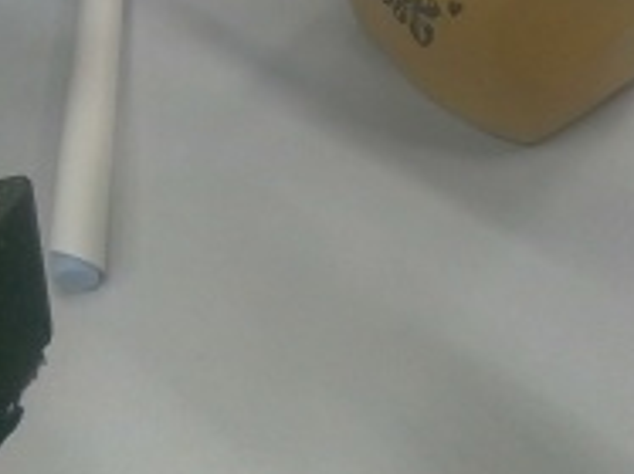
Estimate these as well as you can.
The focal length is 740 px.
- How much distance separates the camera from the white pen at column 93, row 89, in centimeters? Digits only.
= 18.9
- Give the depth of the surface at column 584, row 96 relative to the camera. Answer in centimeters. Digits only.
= 15.4
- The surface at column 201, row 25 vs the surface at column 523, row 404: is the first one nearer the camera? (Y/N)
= N
